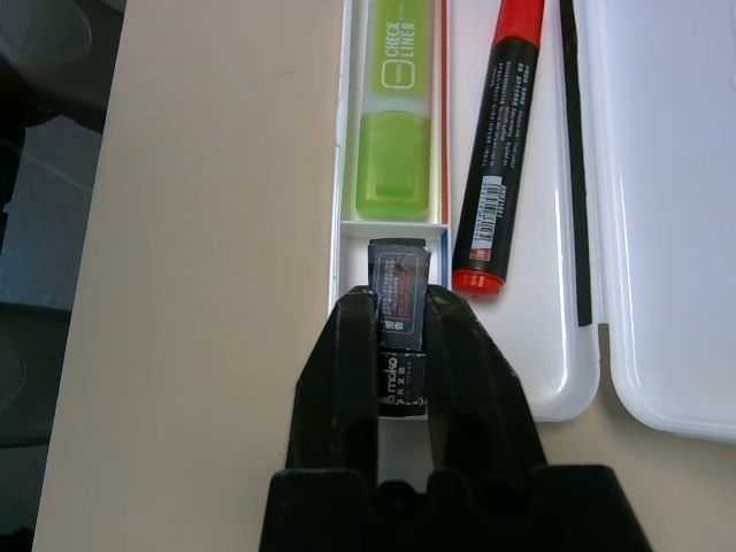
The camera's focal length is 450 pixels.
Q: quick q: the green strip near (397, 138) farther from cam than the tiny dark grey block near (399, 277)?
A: Yes.
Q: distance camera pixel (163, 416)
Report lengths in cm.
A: 14.5
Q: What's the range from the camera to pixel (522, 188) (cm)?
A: 16.1
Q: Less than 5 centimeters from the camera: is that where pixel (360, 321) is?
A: No.
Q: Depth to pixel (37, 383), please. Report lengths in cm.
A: 28.6
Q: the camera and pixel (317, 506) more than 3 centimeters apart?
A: Yes.
